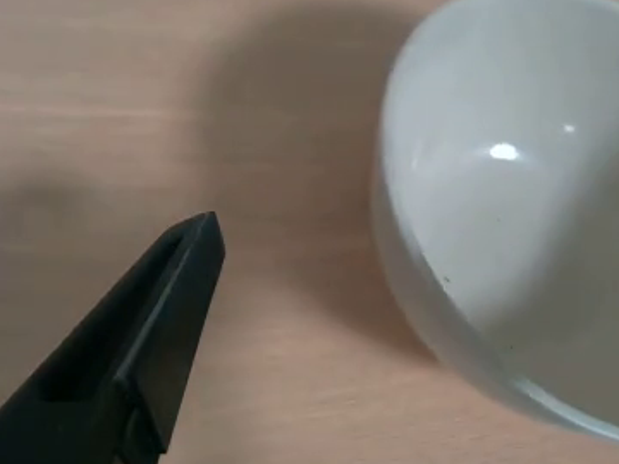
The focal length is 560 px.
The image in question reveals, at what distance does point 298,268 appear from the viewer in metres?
0.185

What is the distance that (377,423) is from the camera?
0.166 metres

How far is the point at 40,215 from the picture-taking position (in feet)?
0.580

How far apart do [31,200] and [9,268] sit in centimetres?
2.2

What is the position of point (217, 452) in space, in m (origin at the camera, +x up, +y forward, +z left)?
(-0.060, 0.155, 0.025)

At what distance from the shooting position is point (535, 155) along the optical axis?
0.685ft

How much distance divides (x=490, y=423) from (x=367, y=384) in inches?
1.70

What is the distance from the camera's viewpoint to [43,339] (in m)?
0.161

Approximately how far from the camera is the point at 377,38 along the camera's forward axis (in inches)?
9.50

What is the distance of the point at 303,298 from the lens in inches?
7.11

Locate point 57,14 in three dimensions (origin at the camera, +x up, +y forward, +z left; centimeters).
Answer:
(7.6, 21.2, 8.7)

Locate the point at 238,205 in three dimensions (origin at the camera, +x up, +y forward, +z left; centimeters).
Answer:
(0.9, 19.1, 2.3)

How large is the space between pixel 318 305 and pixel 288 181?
1.83 inches

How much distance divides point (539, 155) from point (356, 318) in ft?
0.321

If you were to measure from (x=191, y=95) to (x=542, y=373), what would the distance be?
155 mm

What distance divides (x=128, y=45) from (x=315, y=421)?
0.147m

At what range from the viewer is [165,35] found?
0.218 m

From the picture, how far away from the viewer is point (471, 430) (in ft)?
0.560
